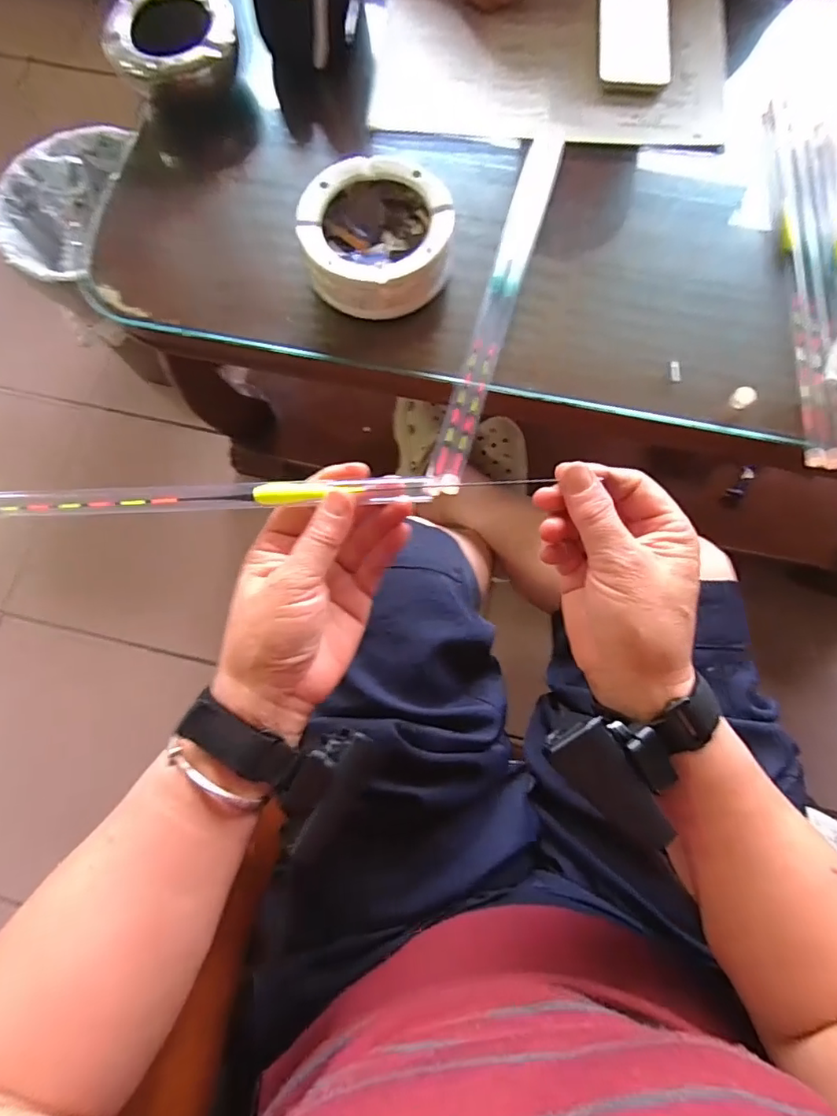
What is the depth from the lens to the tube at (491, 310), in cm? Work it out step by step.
Edge pixels: (552, 131), (440, 483)
Physical size across the view ≈ 35.4 cm
Size in the image = sqrt((552 - 440)^2 + (483 - 131)^2) = 369 px
Focal length ≈ 530 px
Depth = focal length * physical size / size in the image = 530 * 35.4 / 369 = 50.8 cm
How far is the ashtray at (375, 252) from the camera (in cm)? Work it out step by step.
Edge pixels: (375, 155), (375, 320)
Physical size across the view ≈ 15.6 cm
Size in the image = 320 - 155 = 165 px
Depth = focal length * physical size / size in the image = 530 * 15.6 / 165 = 50.1 cm
